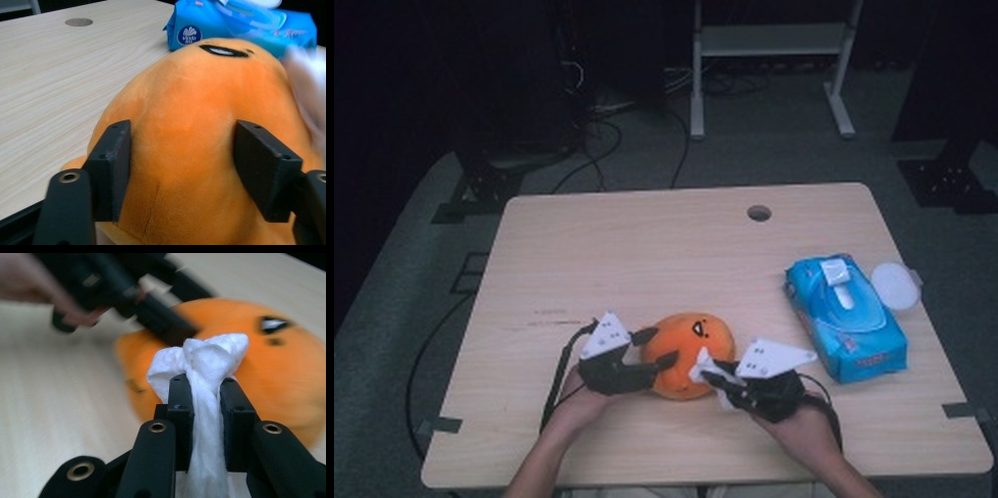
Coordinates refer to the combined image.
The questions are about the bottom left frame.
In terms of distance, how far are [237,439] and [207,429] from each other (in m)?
0.012

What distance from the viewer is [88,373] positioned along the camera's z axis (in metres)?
0.220

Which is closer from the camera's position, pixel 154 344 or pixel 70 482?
pixel 70 482

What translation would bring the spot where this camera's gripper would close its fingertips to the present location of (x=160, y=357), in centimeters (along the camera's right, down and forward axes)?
(-1.8, -1.6, 0.1)

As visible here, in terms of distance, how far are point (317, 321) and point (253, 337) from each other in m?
0.259

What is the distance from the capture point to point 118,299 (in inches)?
5.01

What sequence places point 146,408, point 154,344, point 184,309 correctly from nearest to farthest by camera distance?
point 146,408
point 154,344
point 184,309

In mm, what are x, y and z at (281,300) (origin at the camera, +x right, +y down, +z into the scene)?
(191, -121, 342)

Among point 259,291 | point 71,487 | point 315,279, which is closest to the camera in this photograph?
point 71,487

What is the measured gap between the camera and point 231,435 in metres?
0.073

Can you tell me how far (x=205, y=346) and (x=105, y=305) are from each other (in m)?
0.071

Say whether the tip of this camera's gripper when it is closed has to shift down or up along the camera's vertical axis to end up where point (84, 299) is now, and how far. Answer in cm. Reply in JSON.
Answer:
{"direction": "up", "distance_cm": 5.1}

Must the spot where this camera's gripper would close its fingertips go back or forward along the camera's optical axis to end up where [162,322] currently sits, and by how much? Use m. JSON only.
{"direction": "forward", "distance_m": 0.027}

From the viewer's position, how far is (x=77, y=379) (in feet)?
0.706

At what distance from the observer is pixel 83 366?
8.92 inches

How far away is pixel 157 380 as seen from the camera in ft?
0.358

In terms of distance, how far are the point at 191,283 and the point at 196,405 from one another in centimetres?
12.4

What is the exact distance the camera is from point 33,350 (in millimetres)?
240

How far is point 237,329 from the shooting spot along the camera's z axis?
13.0cm

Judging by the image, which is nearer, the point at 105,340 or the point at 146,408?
the point at 146,408

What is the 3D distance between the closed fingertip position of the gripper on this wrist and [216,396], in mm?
23

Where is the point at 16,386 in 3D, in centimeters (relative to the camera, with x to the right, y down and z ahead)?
(-13.0, 1.0, 20.7)

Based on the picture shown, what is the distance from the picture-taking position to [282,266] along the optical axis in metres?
0.443

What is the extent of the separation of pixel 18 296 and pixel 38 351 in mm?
65

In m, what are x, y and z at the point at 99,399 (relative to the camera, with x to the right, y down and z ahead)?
(-0.055, 0.021, 0.199)

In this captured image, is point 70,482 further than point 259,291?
No

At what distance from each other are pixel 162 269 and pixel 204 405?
135 millimetres
